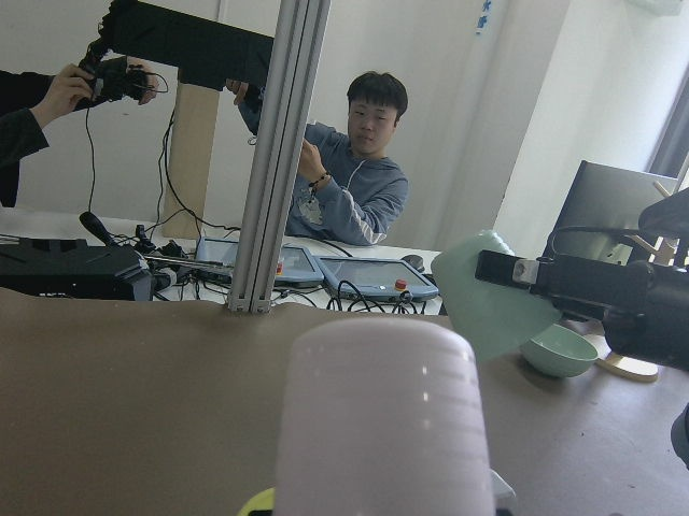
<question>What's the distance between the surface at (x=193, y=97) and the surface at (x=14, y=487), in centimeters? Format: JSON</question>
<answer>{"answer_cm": 99.1}</answer>
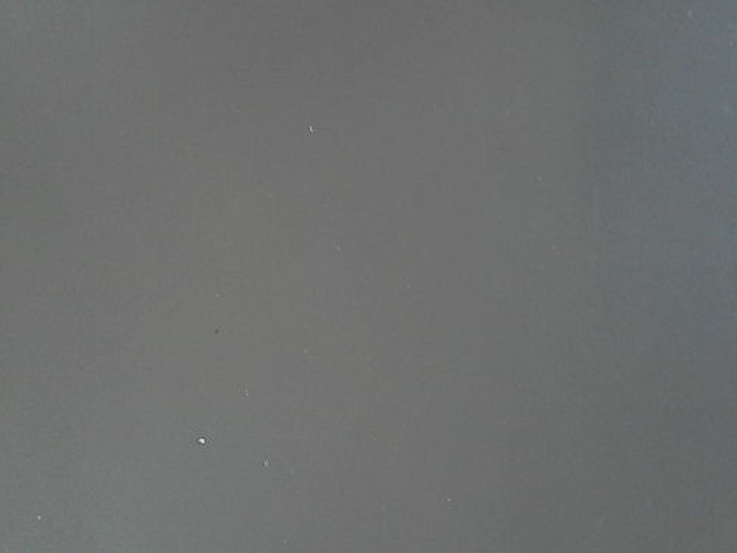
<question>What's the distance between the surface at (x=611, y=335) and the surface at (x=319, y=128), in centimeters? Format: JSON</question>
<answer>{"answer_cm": 19.4}</answer>
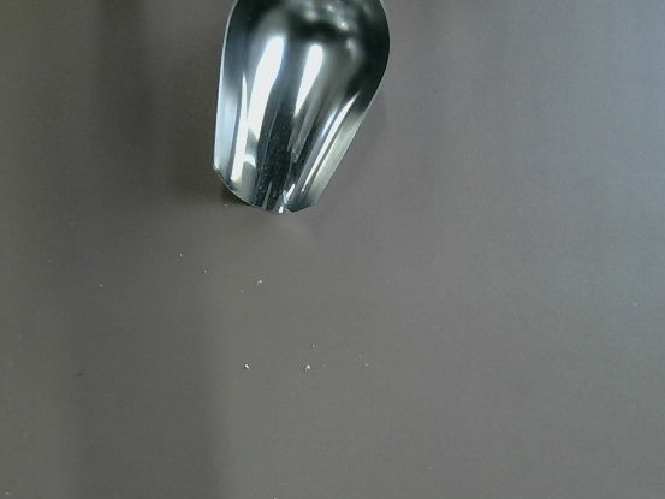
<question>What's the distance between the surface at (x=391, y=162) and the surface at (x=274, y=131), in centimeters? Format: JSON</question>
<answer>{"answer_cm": 8.0}</answer>
